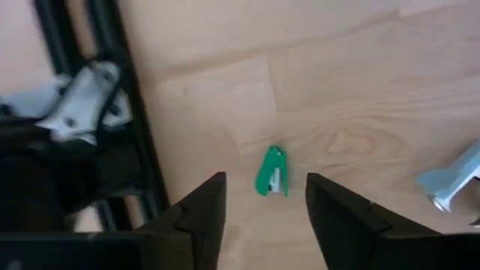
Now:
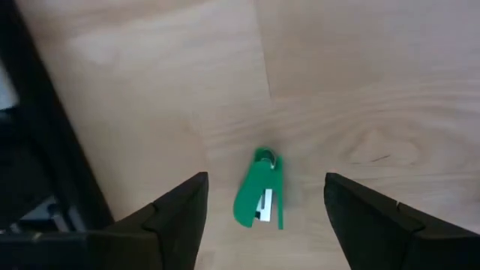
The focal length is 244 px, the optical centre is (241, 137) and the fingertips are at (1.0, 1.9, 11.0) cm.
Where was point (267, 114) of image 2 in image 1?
[276, 124]
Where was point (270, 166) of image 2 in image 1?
[278, 154]
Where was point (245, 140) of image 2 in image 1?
[263, 141]
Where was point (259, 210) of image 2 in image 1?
[271, 184]
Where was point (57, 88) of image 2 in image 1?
[147, 112]
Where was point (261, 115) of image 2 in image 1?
[272, 124]
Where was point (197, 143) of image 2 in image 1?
[232, 146]
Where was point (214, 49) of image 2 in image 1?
[244, 87]
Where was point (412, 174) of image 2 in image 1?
[369, 159]
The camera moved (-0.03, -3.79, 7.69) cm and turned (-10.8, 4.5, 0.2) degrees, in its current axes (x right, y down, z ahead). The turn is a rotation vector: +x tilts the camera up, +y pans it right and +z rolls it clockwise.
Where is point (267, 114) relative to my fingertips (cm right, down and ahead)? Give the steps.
Match in image 1: (276, 124)
Lens distortion: small
Corrected for the turn = (276, 124) rotated by (10.8, -4.5, -0.2) degrees = (257, 77)
Parallax in y = 77 - 114 = -37 px
Pixels from centre = 77 - 137 = -60 px
Depth = (focal length · move down - pixels from centre · move ahead) / parallax = (244 · (-3.79) - (-60) · 7.69) / (-37) = (-924.76 - (-461.4)) / (-37) = -463.36 / (-37) = 12.5 cm
Right of the camera = (x - centre x) · depth / focal length = (267 - 241) · 12.5 / 244 = 1.3 cm
Down from the camera = (y - centre y) · depth / focal length = (114 - 137) · 12.5 / 244 = -1.2 cm
From the fingertips = (right, down, depth) - fingertips = (1.3, -1.2, 12.5) - (1.0, 1.9, 11.0) = (0.3, -3.1, 1.5) cm
Would the fingertips close on that exact spot? no
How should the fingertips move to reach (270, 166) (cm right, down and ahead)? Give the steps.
Match in image 1: (278, 154)
Lens distortion: small
Corrected for the turn = (278, 154) rotated by (10.8, -4.5, -0.2) degrees = (259, 108)
Parallax in y = 108 - 166 = -58 px
Pixels from centre = 108 - 137 = -29 px
Depth = (focal length · move down - pixels from centre · move ahead) / parallax = (244 · (-3.79) - (-29) · 7.69) / (-58) = (-924.76 - (-223.01)) / (-58) = -701.75 / (-58) = 12.1 cm
Right of the camera = (x - centre x) · depth / focal length = (270 - 241) · 12.1 / 244 = 1.4 cm
Down from the camera = (y - centre y) · depth / focal length = (166 - 137) · 12.1 / 244 = 1.4 cm
From the fingertips = (right, down, depth) - fingertips = (1.4, 1.4, 12.1) - (1.0, 1.9, 11.0) = (0.4, -0.5, 1.1) cm
Would the fingertips close on that exact spot? maybe
